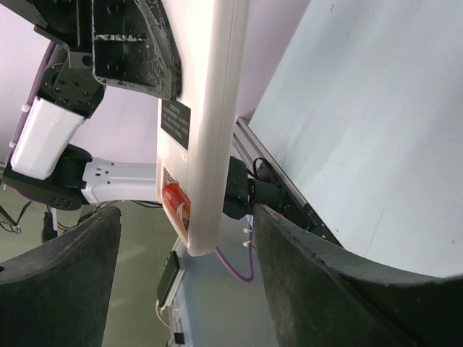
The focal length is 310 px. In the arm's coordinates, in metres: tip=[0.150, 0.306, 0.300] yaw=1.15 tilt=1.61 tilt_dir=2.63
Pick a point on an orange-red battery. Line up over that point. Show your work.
Orange-red battery: pixel (177, 202)
Spot straight below the gripper: (186, 210)
Error right in the picture ~ 0.006 m (measured parallel to the ground, though from here the point appears left of the landing spot)
Error up in the picture ~ -0.002 m
Picture right, in the arm's axes = (cos(yaw), sin(yaw)) = (cos(1.15), sin(1.15)) = (0.408, 0.913)
Picture up, in the arm's axes = (-sin(yaw), cos(yaw)) = (-0.913, 0.408)
Move = error right * picture right + error up * picture up = 0.006 * (0.408, 0.913) + (-0.002) * (-0.913, 0.408) = (0.004, 0.005) m
Goal = tip + move = (0.150, 0.306) + (0.004, 0.005) = (0.154, 0.311) m
Length of the move = sqrt(0.004**2 + 0.005**2) = 0.006 m
Already lined up (within 0.02 m)? 0.006 < 0.02, so yes
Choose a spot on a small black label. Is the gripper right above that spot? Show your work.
Small black label: pixel (175, 111)
Spot straight below the gripper: (186, 210)
Error right in the picture ~ 0.038 m (measured parallel to the ground, though from here the point appears left of the landing spot)
Error up in the picture ~ 0.019 m
Picture right, in the arm's axes = (cos(yaw), sin(yaw)) = (cos(1.15), sin(1.15)) = (0.408, 0.913)
Picture up, in the arm's axes = (-sin(yaw), cos(yaw)) = (-0.913, 0.408)
Move = error right * picture right + error up * picture up = 0.038 * (0.408, 0.913) + 0.019 * (-0.913, 0.408) = (-0.002, 0.042) m
Goal = tip + move = (0.150, 0.306) + (-0.002, 0.042) = (0.148, 0.348) m
Length of the move = sqrt((-0.002)**2 + 0.042**2) = 0.042 m
Lined up (within 0.02 m)? 0.042 >= 0.02, so no
